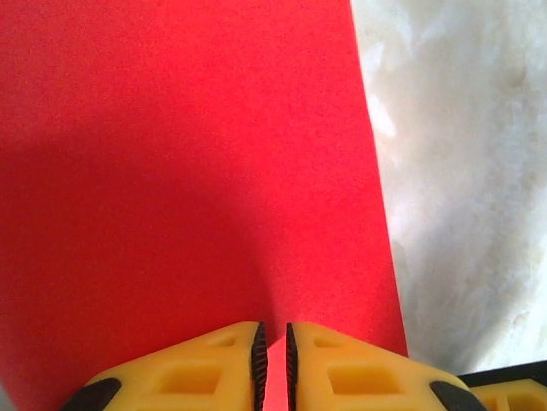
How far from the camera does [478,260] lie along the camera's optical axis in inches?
6.26

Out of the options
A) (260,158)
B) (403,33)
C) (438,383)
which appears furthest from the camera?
(403,33)

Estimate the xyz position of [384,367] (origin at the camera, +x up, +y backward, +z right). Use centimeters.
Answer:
(-2.9, -7.1, 2.0)

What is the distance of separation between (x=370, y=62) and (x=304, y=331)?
0.070 m

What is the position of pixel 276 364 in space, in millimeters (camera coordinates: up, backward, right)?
(-41, -101, 1)

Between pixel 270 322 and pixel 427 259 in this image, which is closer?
pixel 270 322

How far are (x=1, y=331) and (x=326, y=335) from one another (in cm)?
5.9

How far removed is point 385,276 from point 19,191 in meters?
0.100

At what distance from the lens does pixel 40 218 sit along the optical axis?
6.2cm

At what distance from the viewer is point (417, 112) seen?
4.66 inches

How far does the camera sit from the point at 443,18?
0.387 ft

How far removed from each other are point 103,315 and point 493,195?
0.488ft

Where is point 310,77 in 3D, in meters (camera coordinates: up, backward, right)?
(0.029, -0.090, 0.009)

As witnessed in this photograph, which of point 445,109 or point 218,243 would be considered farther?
point 445,109

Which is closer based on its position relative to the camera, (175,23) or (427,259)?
(175,23)

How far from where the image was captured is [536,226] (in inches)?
7.49

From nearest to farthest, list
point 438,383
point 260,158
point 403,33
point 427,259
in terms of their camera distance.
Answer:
point 438,383, point 260,158, point 403,33, point 427,259

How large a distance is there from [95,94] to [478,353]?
18.4 centimetres

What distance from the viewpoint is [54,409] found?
0.229 ft

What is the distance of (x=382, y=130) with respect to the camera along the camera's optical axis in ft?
0.362

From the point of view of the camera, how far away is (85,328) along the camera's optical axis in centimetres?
7.0

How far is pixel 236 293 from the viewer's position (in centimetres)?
8.9

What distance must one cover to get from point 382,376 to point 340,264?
40mm
